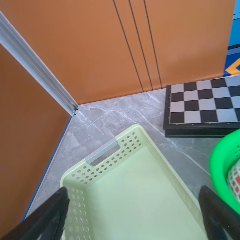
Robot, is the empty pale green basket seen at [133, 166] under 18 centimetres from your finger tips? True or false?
false

